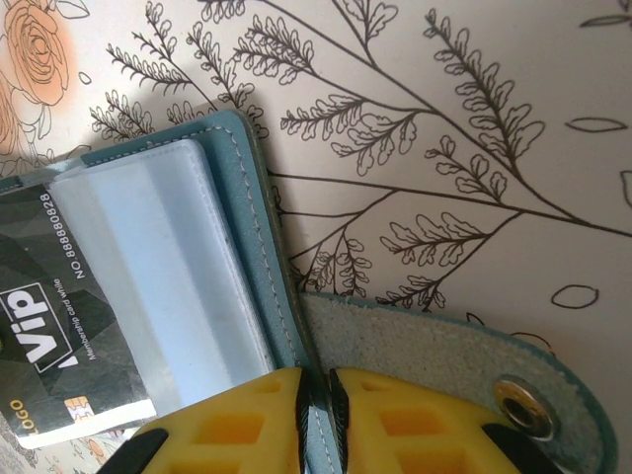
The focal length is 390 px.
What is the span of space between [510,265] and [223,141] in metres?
0.06

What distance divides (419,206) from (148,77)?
68mm

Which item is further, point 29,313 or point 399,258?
point 29,313

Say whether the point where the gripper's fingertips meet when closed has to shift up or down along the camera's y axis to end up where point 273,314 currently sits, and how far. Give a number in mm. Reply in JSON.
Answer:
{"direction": "up", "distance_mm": 18}

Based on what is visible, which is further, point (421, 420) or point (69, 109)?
point (69, 109)

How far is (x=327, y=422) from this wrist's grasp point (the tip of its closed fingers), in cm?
1.0

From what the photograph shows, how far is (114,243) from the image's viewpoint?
0.10 meters

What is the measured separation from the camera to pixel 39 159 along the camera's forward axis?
12.3 centimetres

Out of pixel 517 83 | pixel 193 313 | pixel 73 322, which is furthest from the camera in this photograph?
pixel 73 322

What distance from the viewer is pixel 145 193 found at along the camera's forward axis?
88 mm

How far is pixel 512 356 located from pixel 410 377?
0.02 m

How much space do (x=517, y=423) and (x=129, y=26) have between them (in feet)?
0.37

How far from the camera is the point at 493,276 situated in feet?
0.21

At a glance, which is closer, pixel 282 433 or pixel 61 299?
pixel 282 433

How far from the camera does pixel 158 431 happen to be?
6.3cm

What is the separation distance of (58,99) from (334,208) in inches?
3.47

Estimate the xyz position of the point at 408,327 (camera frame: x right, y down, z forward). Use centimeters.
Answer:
(1.8, 1.8, 7.6)

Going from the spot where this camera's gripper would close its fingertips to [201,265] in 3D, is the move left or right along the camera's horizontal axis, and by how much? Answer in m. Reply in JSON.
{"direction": "left", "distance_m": 0.029}

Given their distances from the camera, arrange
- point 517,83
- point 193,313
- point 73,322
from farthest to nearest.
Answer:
point 73,322 → point 193,313 → point 517,83

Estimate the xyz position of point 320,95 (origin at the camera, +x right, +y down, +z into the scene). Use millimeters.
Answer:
(0, -25, 69)

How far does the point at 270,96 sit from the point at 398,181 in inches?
1.17

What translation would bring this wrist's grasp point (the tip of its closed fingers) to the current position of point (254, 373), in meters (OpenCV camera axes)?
(-0.018, -0.001, 0.004)

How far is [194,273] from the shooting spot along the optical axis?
9.1cm

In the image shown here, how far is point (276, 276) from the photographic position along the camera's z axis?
84mm

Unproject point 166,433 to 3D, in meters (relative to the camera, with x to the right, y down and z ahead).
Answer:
(-0.025, 0.032, 0.063)

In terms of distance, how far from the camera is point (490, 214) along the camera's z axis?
62mm

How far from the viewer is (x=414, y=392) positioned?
0.07m
